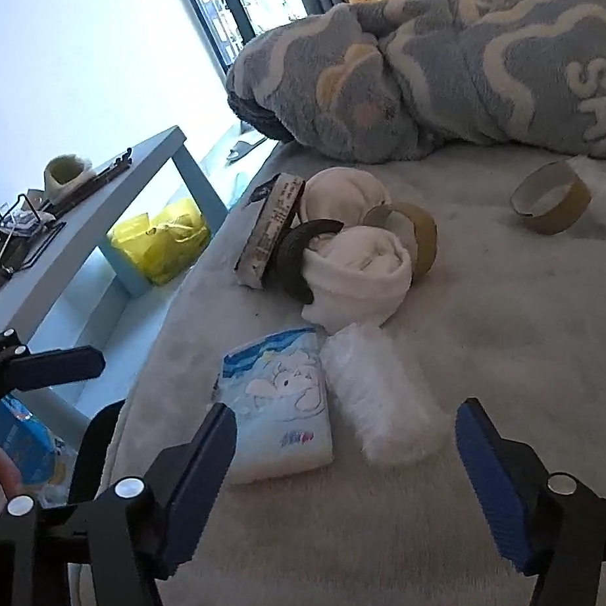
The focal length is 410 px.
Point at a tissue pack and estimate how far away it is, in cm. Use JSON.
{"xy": [280, 408], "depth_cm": 16.5}
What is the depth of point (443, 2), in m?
0.300
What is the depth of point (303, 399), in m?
0.165
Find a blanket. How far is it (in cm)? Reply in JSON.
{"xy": [542, 54], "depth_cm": 25.5}
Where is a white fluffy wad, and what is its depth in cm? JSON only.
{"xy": [378, 401], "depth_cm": 14.8}
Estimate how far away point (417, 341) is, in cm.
20.0
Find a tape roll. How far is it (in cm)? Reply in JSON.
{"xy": [550, 198], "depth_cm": 23.4}
